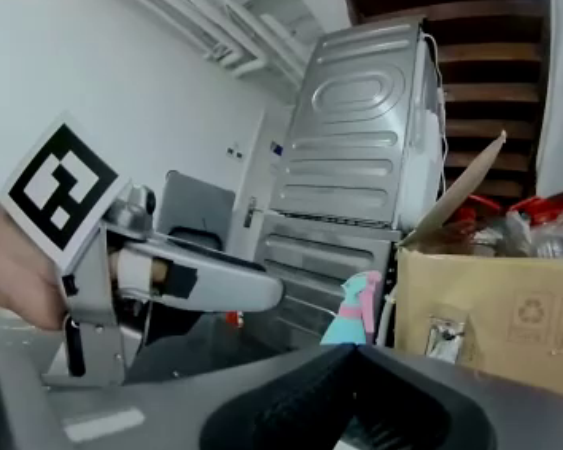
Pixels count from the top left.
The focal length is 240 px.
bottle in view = True.
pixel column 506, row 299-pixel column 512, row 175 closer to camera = Pixel column 506, row 299.
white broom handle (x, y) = No white broom handle in view.
